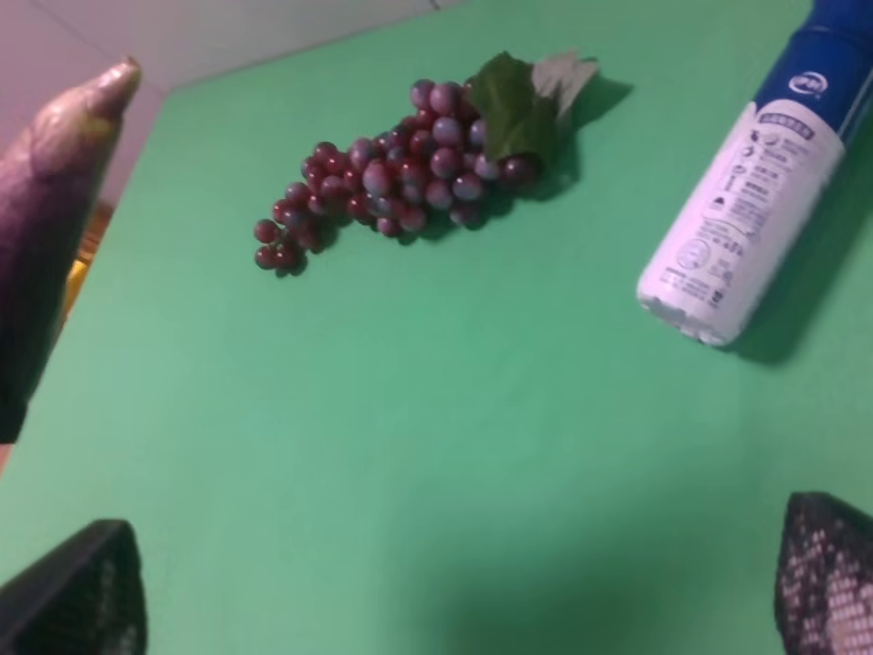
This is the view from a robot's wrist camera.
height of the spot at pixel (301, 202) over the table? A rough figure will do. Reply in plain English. It's 3 centimeters up.
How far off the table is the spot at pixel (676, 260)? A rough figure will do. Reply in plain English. Its height is 5 centimeters.
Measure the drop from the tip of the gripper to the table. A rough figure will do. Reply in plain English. The tips are 25 centimeters up.
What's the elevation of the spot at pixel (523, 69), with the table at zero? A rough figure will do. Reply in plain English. Its height is 4 centimeters.
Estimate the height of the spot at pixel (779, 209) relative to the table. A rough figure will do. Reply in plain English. It's 4 centimeters up.
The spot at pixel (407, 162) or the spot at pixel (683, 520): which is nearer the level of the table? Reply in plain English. The spot at pixel (683, 520) is lower.
